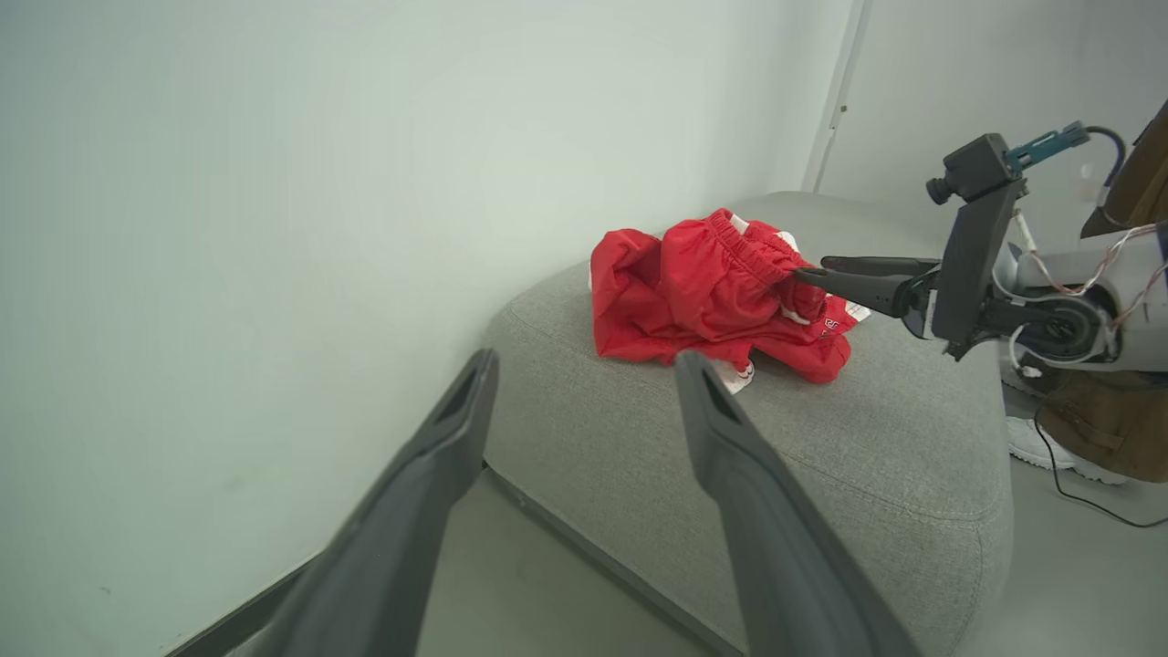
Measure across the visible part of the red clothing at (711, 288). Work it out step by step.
Real span: about 22.8 cm
Endpoints: (591, 274), (844, 305)
Span in pixels = sqrt((844 - 591)^2 + (305 - 274)^2) = 255 px
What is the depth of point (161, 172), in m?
0.291
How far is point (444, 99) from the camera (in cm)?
43.8
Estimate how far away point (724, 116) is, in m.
0.943
